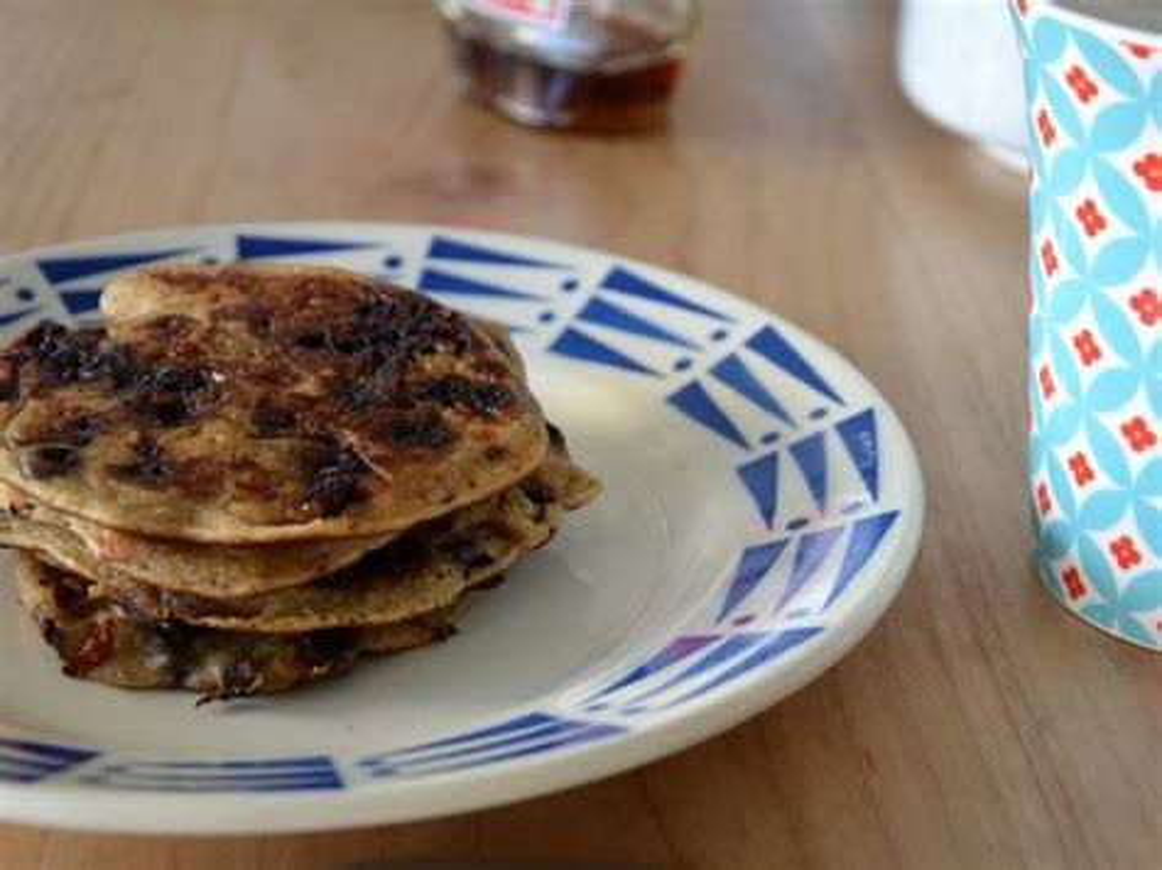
From where the picture was taken, the pancake near (378, 574) is about fifty-five centimetres away.
Seen from the camera, the point at (873, 736) lies at a depth of fifty-seven centimetres.
The real-world distance between the point at (930, 439) and the pancake near (378, 574) is approximately eighteen centimetres.
Measured from the camera, the point at (741, 515) is sixty-one centimetres away.
Relative to the camera, the point at (930, 439) sits at a depth of sixty-eight centimetres.
